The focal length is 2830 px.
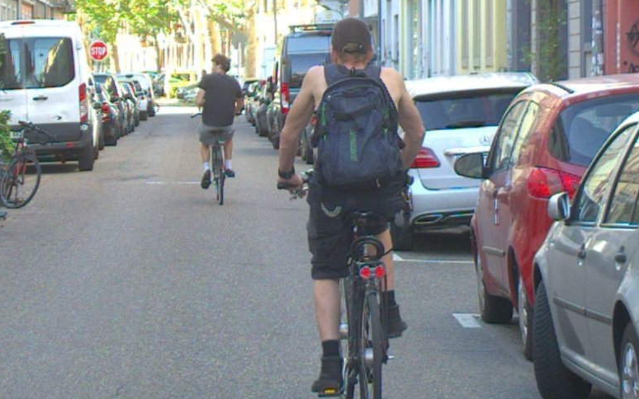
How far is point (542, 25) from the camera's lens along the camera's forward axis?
165 ft

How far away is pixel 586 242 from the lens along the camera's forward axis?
41.7ft

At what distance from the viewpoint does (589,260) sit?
12.5 metres

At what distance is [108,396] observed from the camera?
1354 centimetres

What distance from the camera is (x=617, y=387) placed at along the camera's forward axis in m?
11.9

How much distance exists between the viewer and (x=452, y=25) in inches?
2747
